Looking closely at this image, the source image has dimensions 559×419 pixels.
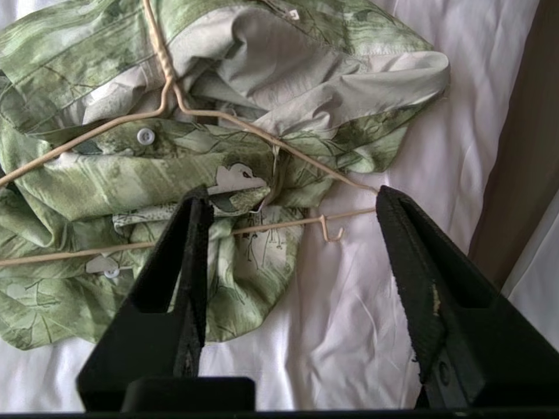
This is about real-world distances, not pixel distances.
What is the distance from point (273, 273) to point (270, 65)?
0.584ft

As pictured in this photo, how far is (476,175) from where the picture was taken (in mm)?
427

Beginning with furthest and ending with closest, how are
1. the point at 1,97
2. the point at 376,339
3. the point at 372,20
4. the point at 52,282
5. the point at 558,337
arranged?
the point at 558,337
the point at 376,339
the point at 372,20
the point at 52,282
the point at 1,97

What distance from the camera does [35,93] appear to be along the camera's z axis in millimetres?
244

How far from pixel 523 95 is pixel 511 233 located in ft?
1.435

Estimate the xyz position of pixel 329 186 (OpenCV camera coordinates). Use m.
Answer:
(0.045, -0.021, 0.349)

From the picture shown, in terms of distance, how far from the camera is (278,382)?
38.2 centimetres

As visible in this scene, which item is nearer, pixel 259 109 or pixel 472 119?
pixel 259 109

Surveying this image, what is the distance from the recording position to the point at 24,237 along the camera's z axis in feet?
0.821

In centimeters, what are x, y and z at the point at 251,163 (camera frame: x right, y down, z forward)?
(-2.2, -3.5, 28.2)

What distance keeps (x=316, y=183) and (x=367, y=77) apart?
3.93 inches

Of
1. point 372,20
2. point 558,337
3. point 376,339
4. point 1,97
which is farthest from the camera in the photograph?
point 558,337

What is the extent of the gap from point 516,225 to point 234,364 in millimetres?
895

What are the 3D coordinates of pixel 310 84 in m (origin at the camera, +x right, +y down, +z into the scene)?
(0.025, -0.103, 0.310)

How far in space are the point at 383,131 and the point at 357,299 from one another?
17.4cm

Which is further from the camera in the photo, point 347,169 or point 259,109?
point 347,169

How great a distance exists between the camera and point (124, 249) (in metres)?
0.296

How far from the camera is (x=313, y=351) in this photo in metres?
0.390

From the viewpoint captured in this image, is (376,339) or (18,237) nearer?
(18,237)

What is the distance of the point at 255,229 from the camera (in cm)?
33.7

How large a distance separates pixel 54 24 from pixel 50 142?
8.4 cm

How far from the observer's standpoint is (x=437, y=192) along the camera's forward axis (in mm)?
411

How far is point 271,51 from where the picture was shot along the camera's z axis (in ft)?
0.877
